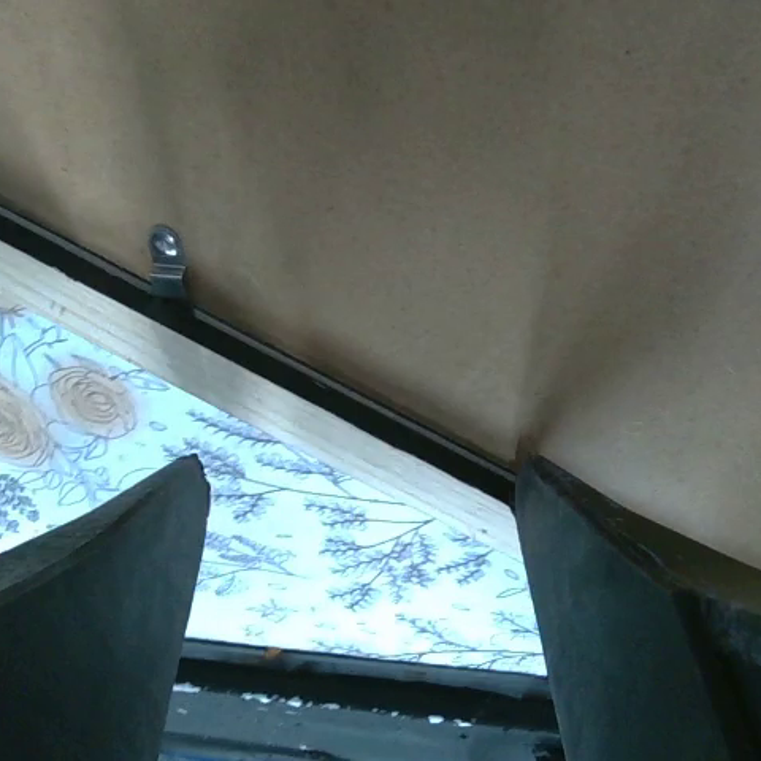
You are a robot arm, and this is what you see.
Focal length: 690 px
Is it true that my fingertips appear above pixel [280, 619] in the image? Yes.
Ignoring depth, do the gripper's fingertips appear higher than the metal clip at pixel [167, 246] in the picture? No.
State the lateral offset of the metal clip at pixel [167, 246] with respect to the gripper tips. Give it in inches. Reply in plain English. The off-center distance of the metal clip at pixel [167, 246] from the gripper centerline is 1.6 inches to the left.
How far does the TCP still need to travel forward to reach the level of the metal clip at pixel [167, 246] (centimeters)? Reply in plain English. Moving straight along its axis, the tool tip reaches the level of the metal clip at pixel [167, 246] after 3.2 centimeters.
